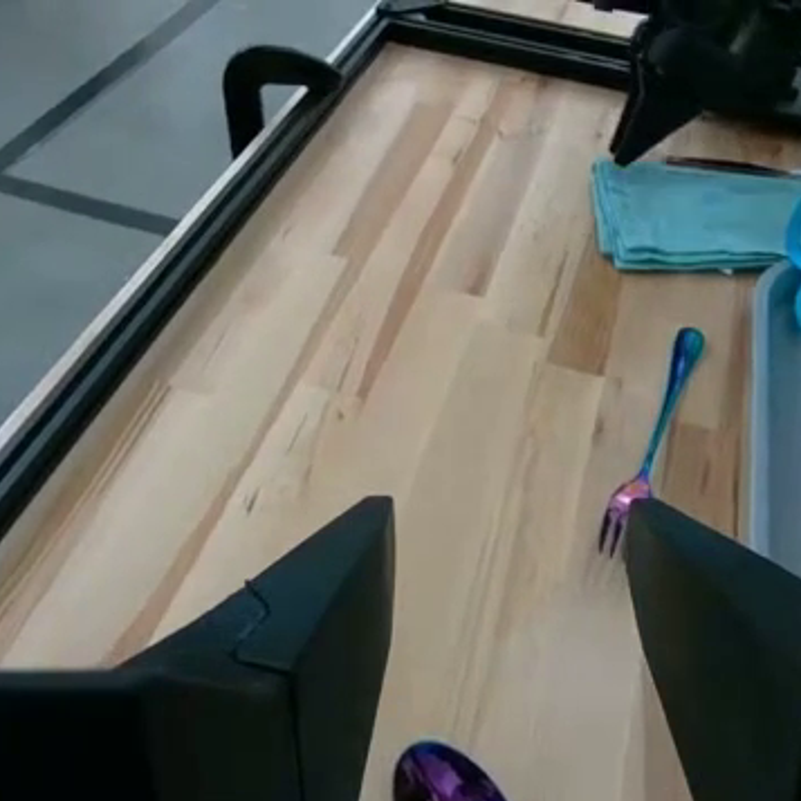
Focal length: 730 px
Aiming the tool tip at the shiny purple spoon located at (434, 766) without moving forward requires 1.9 centimetres left and 17.2 centimetres down.
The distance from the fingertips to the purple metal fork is 40.1 centimetres.
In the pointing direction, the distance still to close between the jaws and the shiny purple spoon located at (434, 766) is 12.2 centimetres.
